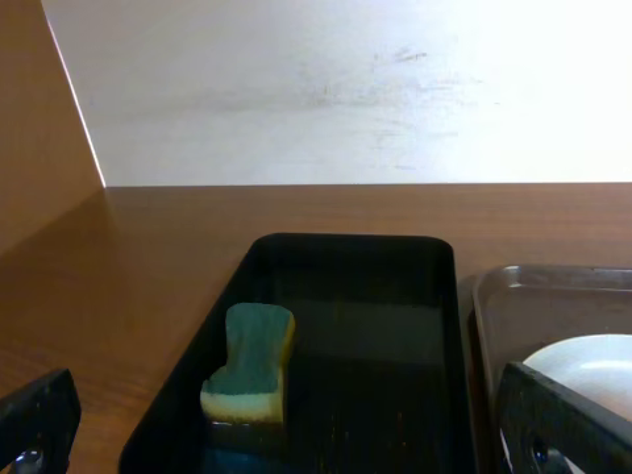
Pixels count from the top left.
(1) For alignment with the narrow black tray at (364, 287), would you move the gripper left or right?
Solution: right
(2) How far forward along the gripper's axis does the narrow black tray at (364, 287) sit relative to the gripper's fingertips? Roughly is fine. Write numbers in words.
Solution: twenty-seven centimetres
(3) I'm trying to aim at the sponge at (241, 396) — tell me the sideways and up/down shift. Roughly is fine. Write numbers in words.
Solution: left by three centimetres, down by fourteen centimetres
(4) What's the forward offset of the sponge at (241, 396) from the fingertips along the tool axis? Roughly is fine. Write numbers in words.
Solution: thirteen centimetres
